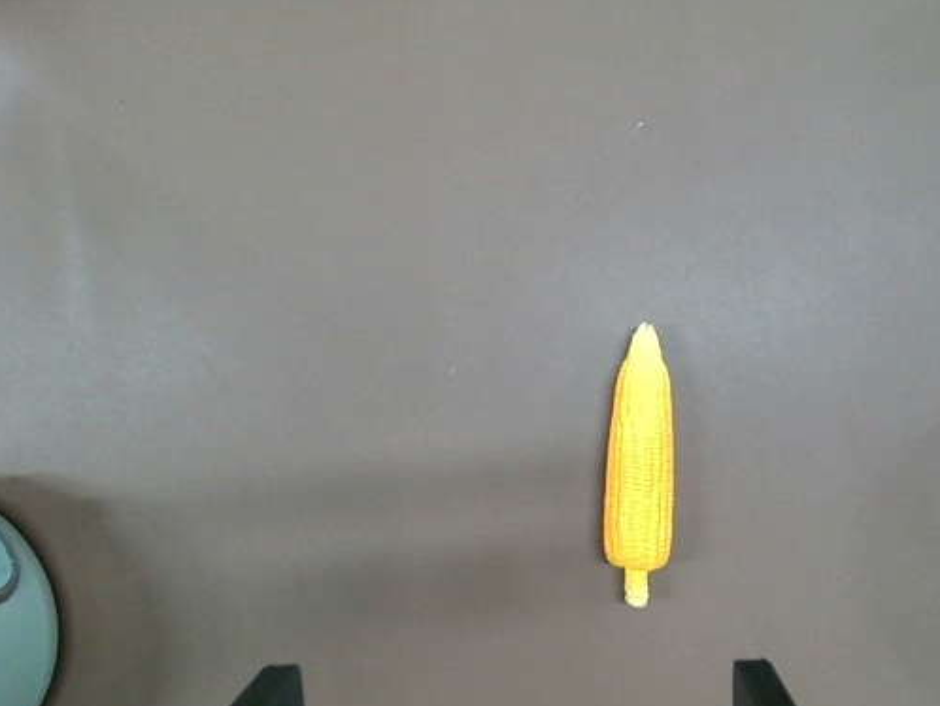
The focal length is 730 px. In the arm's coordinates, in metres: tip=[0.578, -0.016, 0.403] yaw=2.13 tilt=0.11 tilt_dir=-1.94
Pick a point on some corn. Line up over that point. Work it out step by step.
Corn: pixel (640, 450)
Where the gripper would land: (584, 465)
Offset right in the image ≈ 0.042 m
Offset up in the image ≈ 0.015 m
Image right, in the arm's axes = (cos(yaw), sin(yaw)) = (cos(2.13), sin(2.13)) = (-0.531, 0.848)
Image up, in the arm's axes = (-sin(yaw), cos(yaw)) = (-0.848, -0.531)
Move = offset right * image right + offset up * image up = 0.042 * (-0.531, 0.848) + 0.015 * (-0.848, -0.531) = (-0.035, 0.028) m
New position = tip + move = (0.578, -0.016) + (-0.035, 0.028) = (0.543, 0.012) m
Distance to move = sqrt((-0.035)^2 + 0.028^2) = 0.045 m
Lined up before the move (within 0.02 m)? 0.045 >= 0.02, so no
